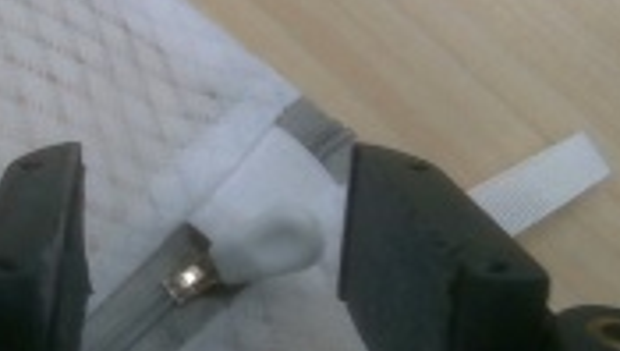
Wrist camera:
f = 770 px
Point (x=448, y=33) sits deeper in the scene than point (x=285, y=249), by 5.0 centimeters.
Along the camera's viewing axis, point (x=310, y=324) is 12.8 centimeters out.
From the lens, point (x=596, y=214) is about 16.6 centimeters away.
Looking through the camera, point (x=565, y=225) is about 16.3 centimeters away.
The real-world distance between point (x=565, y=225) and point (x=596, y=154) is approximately 1.8 centimeters.
